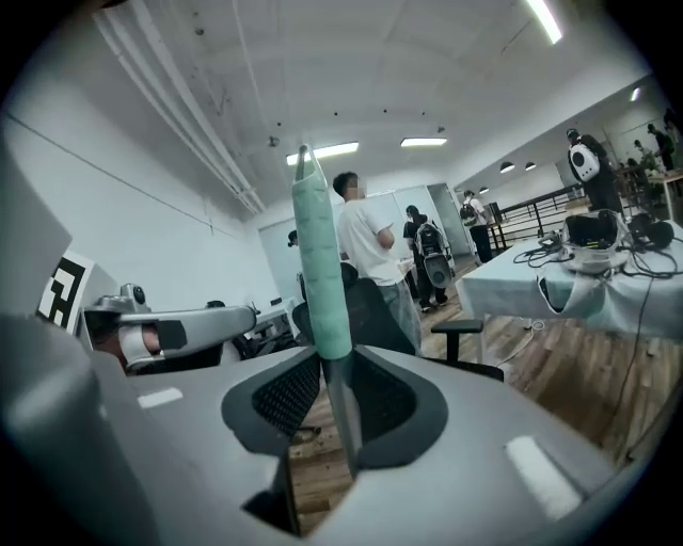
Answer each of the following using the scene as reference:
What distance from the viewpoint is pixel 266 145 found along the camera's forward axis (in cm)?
232.5

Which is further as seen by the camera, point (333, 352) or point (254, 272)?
point (254, 272)

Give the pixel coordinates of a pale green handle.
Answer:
[319,267]

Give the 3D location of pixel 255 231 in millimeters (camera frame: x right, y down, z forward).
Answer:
(-1751, -774, 3140)

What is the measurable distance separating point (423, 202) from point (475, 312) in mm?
3651

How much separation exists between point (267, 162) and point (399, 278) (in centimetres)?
328.0

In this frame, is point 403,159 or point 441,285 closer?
point 441,285

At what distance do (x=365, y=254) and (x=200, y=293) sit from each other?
5.209 ft

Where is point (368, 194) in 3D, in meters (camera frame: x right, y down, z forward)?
(0.680, -1.684, 3.445)

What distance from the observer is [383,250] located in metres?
1.02

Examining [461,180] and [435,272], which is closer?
[435,272]

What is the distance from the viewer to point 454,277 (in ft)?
9.13

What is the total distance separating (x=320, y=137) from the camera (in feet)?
8.33

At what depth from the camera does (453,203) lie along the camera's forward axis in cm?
363.5

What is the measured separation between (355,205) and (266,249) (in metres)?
2.67

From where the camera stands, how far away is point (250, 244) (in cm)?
311.3

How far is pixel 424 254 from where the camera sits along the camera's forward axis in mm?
1921

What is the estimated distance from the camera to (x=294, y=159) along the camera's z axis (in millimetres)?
2121
